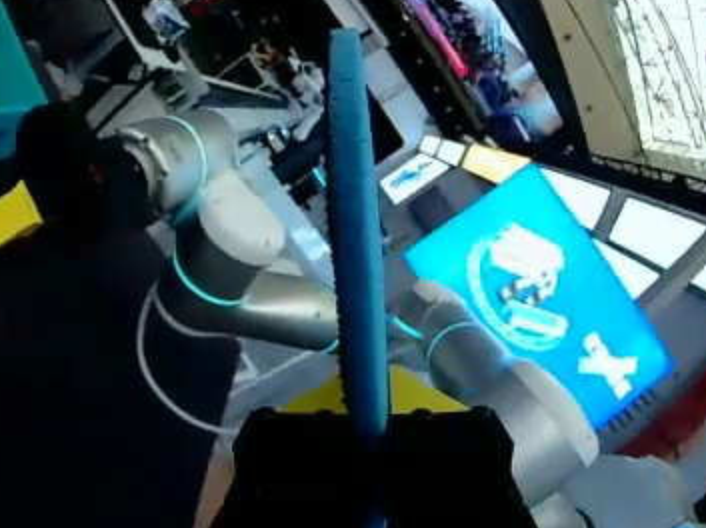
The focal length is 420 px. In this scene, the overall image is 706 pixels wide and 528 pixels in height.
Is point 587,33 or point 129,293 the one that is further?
point 587,33

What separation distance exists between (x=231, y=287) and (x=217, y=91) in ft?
10.995

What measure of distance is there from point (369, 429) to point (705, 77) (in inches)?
232.81

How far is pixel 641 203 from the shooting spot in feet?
10.300

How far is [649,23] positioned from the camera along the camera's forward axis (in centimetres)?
377.2

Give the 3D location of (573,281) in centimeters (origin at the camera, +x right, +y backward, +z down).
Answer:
(82.6, -145.0, 8.5)

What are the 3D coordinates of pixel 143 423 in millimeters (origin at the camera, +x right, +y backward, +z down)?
(-344, -602, 270)

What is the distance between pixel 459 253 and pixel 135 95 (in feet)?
6.595

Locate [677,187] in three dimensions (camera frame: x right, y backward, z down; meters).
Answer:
(3.686, -3.736, -0.752)

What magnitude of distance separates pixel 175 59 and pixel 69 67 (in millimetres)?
652

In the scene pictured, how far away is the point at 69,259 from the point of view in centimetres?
64.1

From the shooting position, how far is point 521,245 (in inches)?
59.77

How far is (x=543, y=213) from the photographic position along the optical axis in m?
1.493

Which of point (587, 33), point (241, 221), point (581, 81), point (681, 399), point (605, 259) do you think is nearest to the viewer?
point (241, 221)

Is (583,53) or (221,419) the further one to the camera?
(583,53)

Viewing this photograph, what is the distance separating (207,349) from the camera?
91.5cm

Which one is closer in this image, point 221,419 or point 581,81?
point 221,419

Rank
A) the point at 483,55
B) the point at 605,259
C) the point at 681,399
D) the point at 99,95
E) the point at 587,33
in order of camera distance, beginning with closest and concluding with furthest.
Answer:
1. the point at 605,259
2. the point at 681,399
3. the point at 99,95
4. the point at 587,33
5. the point at 483,55

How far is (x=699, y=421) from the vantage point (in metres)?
1.550

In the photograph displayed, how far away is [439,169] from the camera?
21.104 feet

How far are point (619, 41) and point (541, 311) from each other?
5233 mm

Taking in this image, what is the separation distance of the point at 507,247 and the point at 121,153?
1454mm

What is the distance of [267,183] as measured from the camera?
7.363 ft
